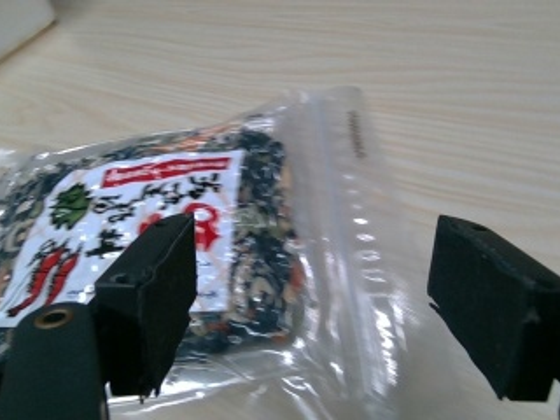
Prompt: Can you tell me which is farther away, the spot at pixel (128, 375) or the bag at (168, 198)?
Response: bag at (168, 198)

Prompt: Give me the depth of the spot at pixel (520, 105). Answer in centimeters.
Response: 20.9

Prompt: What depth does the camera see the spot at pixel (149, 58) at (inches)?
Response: 12.9

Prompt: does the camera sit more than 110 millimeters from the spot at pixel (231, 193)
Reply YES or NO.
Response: YES

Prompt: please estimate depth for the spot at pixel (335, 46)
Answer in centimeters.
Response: 28.0

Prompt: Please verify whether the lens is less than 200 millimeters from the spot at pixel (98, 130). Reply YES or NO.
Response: NO

